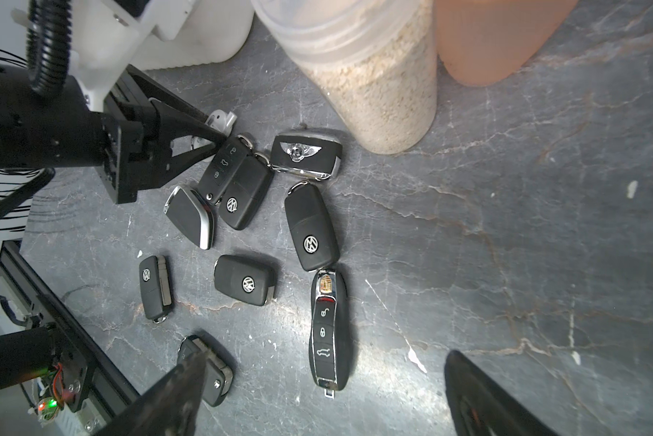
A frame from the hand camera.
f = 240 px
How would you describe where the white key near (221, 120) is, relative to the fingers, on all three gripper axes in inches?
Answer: left by 4.3 in, up by 2.3 in, forward by 8.0 in
